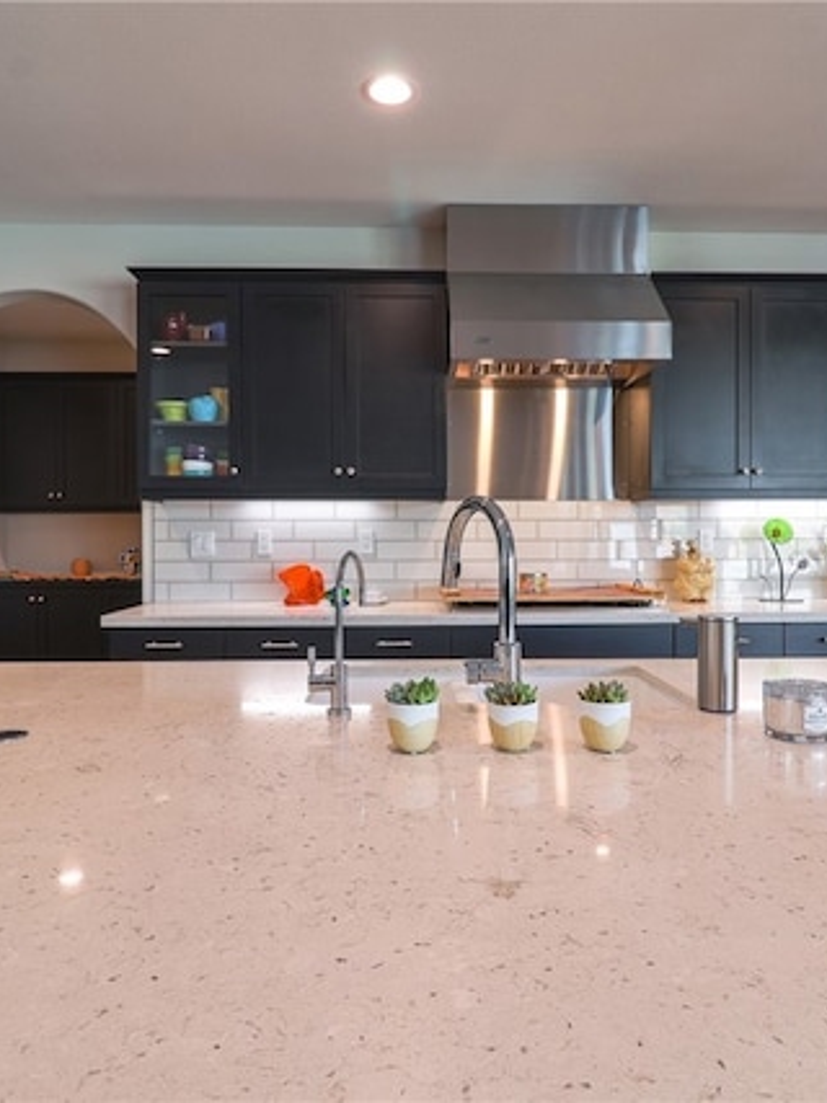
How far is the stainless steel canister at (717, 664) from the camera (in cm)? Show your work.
Opposite edges: (717, 614), (717, 714)
Physical size ≈ 17.7 cm
Size in the image = 714 - 614 = 100 px
Focal length ≈ 790 px
Distance = focal length · physical size / size in the image = 790 · 17.7 / 100 = 139.8 cm
